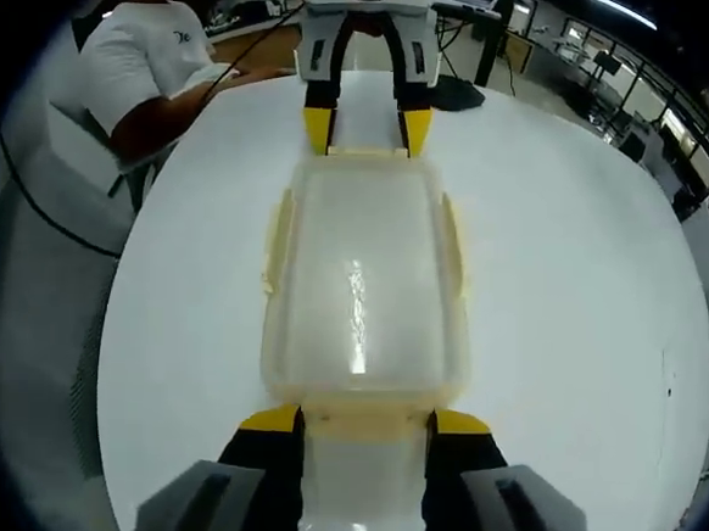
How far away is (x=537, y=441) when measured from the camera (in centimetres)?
10.1

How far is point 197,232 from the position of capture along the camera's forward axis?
172 mm

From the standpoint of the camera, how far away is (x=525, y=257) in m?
0.162

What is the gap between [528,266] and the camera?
159 mm

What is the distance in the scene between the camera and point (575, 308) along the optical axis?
0.143m

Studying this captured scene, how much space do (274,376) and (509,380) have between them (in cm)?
13.8

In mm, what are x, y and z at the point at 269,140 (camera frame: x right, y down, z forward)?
(-83, -124, 223)

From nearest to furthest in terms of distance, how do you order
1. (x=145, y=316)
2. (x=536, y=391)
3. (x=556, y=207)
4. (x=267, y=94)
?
1. (x=536, y=391)
2. (x=145, y=316)
3. (x=556, y=207)
4. (x=267, y=94)

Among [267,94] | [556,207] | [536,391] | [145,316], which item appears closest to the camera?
[536,391]

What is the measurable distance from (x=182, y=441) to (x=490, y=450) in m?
0.165

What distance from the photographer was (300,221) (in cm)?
17.2

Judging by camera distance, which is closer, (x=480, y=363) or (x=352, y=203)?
(x=480, y=363)

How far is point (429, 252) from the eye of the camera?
15.9 centimetres

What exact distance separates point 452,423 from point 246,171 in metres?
0.231

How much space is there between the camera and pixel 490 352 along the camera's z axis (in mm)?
131

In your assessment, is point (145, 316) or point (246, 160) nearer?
point (145, 316)

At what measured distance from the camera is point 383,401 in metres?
0.115

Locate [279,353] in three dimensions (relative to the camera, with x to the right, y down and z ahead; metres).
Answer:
(-0.042, 0.048, 0.132)

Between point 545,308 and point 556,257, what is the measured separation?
5.2cm

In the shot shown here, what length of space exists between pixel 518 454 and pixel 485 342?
79 mm

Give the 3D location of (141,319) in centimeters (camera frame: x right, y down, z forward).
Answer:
(-15.8, 3.6, 13.9)

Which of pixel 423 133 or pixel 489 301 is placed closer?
pixel 489 301
